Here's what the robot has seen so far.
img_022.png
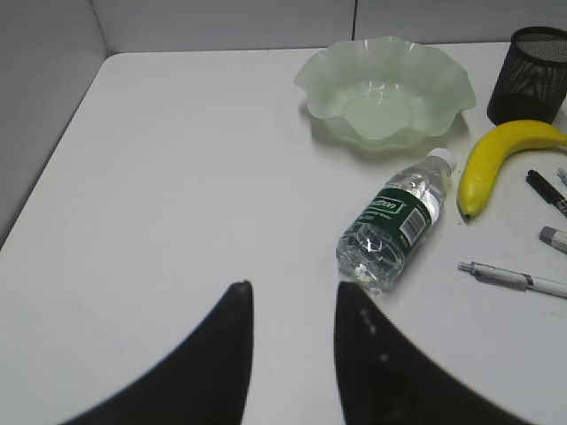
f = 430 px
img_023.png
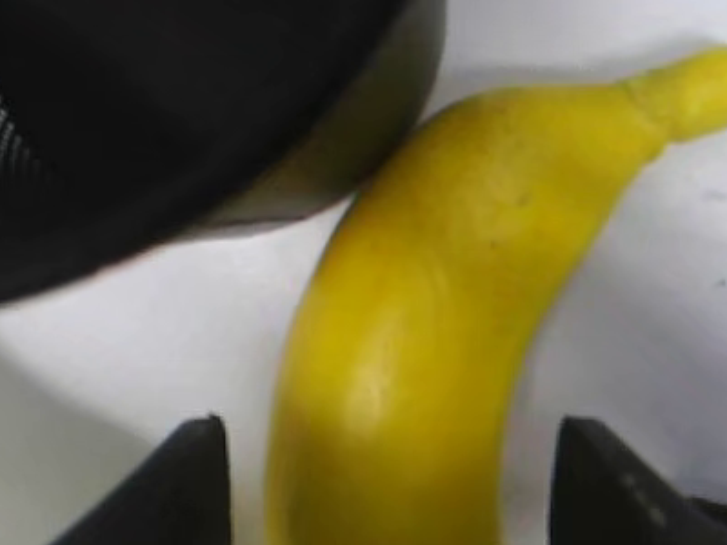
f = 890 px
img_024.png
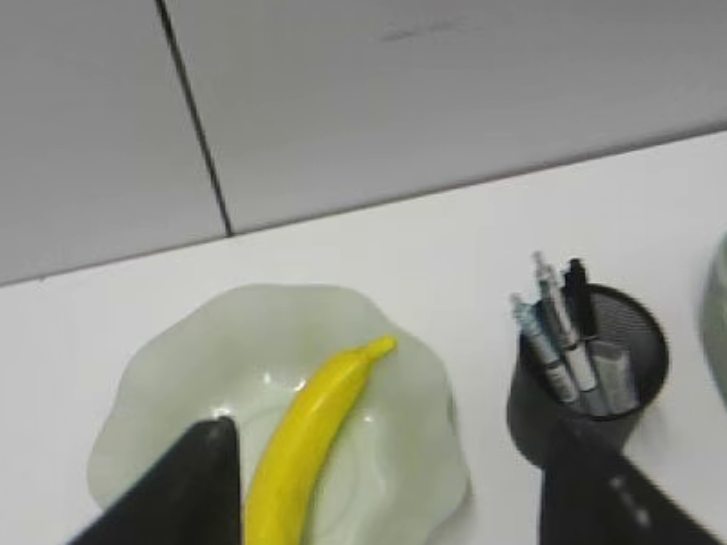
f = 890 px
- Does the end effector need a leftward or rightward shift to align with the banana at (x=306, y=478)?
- left
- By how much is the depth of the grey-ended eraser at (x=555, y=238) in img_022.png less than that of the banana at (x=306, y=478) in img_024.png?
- 100 millimetres
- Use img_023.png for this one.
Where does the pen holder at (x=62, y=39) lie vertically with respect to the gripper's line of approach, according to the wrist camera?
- up 54 millimetres
